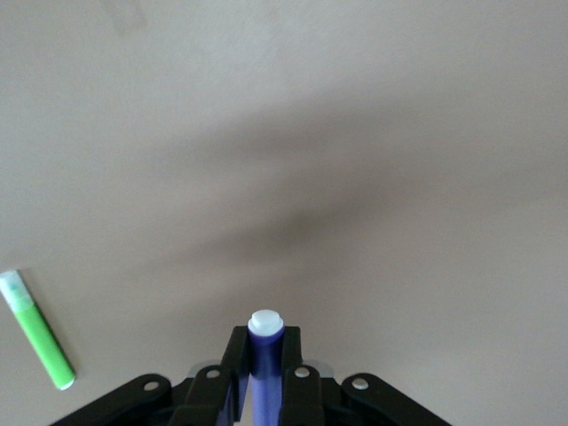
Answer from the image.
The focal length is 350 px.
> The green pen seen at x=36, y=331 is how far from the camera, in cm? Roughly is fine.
Approximately 32 cm.
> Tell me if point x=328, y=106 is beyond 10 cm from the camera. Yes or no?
yes
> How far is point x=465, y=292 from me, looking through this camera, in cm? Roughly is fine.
Looks like 32 cm.
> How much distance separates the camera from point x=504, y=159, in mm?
It's 272 mm away.
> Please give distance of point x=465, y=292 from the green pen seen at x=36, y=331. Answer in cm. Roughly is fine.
I'd say 40 cm.
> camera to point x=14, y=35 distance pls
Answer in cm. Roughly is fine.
Around 24 cm.
